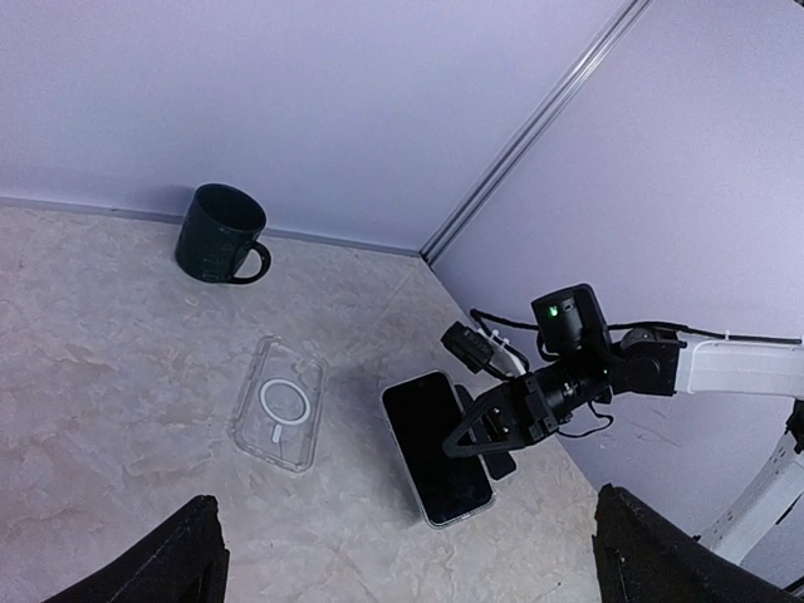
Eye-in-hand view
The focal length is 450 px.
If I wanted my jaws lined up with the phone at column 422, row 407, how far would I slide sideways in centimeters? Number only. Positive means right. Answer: 1.9
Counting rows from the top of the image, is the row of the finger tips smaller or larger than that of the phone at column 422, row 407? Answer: larger
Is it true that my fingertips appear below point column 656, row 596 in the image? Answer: no
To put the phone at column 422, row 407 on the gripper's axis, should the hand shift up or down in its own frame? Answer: down
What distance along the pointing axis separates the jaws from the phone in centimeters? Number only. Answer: 27.1
